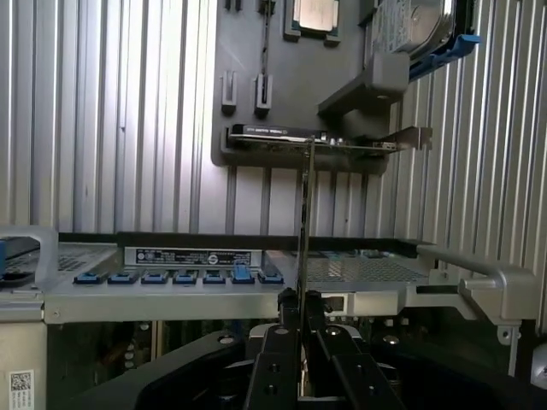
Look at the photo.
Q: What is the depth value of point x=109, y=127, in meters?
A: 0.346 meters
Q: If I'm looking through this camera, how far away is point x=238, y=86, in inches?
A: 14.0 inches
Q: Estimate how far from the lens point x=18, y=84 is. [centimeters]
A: 32.7 centimeters
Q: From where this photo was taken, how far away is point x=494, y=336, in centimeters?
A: 26.4 centimeters
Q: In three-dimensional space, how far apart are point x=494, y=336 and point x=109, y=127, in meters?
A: 0.400 meters
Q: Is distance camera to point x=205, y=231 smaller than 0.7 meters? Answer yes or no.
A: Yes
